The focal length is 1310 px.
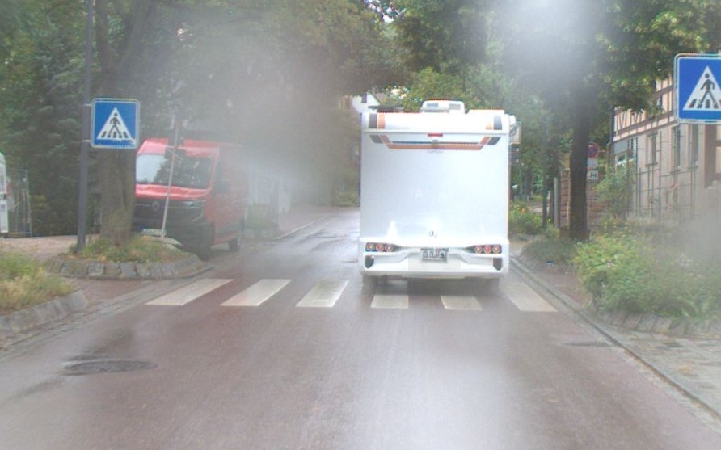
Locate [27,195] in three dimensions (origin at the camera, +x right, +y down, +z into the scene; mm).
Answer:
(-10138, -889, 40544)

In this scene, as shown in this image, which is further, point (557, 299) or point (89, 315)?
point (557, 299)

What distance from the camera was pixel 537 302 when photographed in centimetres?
1860

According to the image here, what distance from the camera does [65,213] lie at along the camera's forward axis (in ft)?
141

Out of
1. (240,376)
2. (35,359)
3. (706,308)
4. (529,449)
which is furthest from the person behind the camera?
(706,308)

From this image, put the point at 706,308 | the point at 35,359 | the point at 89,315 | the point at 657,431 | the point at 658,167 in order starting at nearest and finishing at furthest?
the point at 657,431
the point at 35,359
the point at 706,308
the point at 89,315
the point at 658,167

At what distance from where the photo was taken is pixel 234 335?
14.0m

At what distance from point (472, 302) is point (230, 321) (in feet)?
13.7

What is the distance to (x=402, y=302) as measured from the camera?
18741 mm

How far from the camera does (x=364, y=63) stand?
36.4 metres

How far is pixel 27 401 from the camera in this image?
9724 millimetres

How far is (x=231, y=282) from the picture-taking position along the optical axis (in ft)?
70.5

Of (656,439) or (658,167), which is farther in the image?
(658,167)

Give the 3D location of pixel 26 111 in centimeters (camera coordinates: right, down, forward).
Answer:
(-1087, -355, 4320)

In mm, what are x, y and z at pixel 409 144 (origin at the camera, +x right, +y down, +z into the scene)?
(717, -1119, 18958)

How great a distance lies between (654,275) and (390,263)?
15.8 feet

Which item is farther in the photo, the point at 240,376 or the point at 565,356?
the point at 565,356

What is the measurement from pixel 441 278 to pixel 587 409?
31.0 feet

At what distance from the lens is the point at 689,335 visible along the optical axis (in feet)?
46.3

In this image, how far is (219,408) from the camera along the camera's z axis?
953 centimetres

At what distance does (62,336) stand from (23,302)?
103 cm

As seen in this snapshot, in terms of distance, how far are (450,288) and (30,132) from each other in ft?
84.3

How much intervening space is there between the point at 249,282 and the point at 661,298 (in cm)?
840
